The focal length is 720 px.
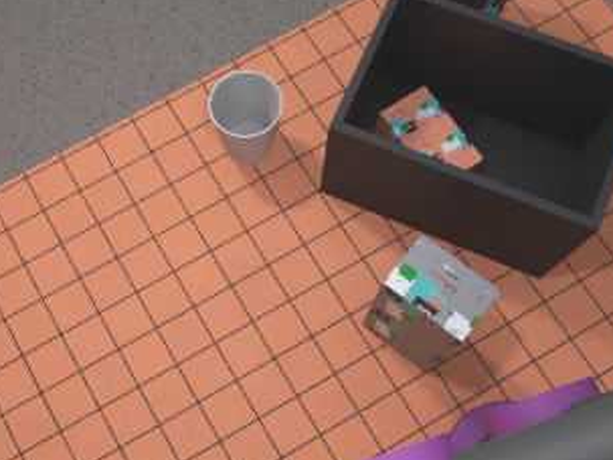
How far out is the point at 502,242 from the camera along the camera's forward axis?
87.9 cm

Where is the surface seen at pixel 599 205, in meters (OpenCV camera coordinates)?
(0.303, -0.023, 0.781)

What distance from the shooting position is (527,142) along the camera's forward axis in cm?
99.3

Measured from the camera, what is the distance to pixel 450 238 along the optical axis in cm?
92.7

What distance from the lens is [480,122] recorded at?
100.1 cm

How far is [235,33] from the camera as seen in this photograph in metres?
1.882

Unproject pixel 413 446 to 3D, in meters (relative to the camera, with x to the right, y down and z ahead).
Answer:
(0.074, 0.149, 0.490)

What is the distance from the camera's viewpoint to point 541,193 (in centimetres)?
96.8

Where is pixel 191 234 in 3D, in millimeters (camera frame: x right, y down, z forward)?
(-151, 5, 932)

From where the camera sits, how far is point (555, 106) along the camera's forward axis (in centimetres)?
93.6

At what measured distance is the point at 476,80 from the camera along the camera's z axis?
3.119 ft

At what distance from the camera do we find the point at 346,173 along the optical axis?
0.882 metres

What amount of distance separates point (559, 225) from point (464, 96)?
267 mm
